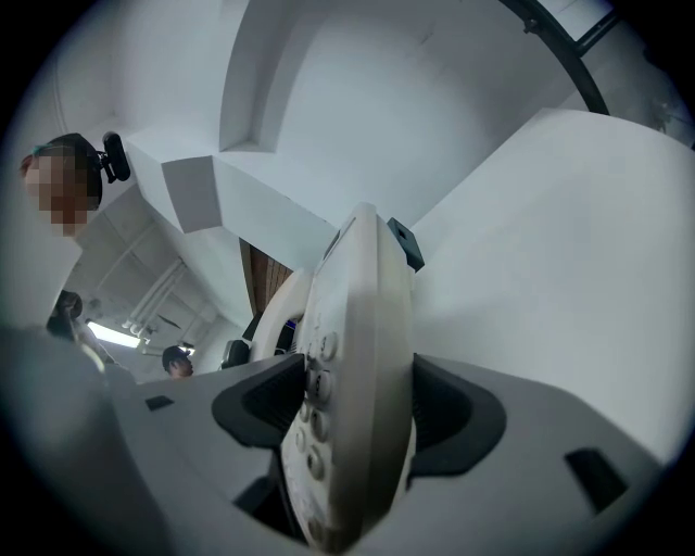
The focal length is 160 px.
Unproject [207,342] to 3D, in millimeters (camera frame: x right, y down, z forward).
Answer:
(-3743, 1826, 3375)

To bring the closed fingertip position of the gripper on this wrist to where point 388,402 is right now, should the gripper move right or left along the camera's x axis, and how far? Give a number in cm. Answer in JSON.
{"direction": "right", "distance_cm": 2.5}

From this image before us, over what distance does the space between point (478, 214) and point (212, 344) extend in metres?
5.35

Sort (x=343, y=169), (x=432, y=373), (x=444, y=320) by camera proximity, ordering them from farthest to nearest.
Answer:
(x=343, y=169), (x=444, y=320), (x=432, y=373)

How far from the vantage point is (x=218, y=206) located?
0.60m

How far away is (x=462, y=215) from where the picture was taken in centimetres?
24.7

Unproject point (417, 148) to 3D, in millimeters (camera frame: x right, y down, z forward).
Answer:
(206, -381, 407)

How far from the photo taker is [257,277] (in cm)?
144.6

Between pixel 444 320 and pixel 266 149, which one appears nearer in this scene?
pixel 444 320

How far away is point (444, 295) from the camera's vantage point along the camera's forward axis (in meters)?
0.20

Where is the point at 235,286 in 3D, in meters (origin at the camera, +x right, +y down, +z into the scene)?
(-1.181, 0.128, 1.501)

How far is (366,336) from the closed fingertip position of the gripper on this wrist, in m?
0.05

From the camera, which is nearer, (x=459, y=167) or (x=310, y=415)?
(x=310, y=415)

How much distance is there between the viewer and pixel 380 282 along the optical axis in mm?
88

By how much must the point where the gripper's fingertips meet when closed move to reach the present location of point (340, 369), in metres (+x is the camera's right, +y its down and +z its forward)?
(0.003, -0.011, -0.041)

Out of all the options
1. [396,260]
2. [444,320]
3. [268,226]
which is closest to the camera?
[396,260]

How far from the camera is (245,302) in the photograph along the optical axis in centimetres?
178.3

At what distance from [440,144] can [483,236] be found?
0.39m

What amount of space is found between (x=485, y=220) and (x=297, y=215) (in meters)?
0.51

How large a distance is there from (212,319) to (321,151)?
4.98 meters

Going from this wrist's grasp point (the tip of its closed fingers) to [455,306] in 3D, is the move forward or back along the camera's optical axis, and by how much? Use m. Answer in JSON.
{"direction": "forward", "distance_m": 0.073}

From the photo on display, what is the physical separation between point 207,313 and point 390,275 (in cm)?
479.1

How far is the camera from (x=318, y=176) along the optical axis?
57.4 cm

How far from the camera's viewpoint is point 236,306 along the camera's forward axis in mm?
2166

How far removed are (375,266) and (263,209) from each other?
1.990ft

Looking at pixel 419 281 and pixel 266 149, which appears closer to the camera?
pixel 419 281

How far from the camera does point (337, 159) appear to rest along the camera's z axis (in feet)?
1.66
